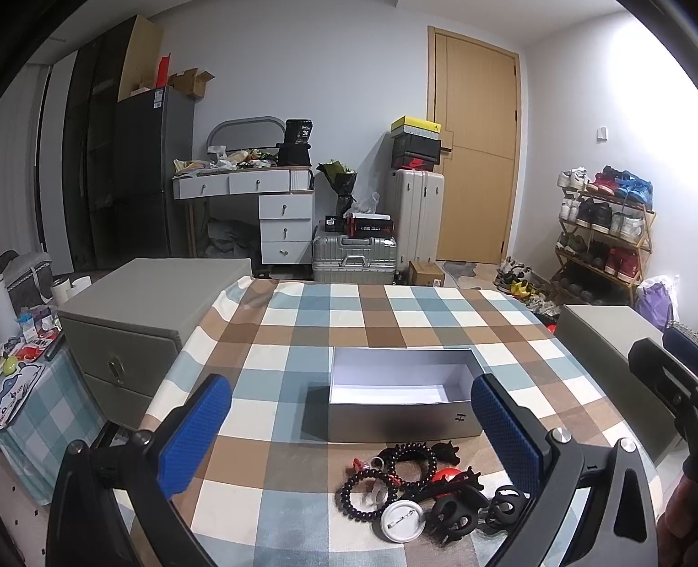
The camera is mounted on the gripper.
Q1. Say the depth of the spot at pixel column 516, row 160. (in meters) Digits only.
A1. 2.05

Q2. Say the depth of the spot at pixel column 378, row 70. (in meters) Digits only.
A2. 1.74

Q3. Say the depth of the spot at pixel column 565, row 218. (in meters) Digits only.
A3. 1.32

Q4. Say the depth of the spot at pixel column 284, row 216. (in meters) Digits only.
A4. 1.72

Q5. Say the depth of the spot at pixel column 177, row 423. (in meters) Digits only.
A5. 0.07

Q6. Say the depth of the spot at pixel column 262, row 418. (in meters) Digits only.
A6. 0.30

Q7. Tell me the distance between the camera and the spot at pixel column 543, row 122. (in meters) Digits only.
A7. 1.68

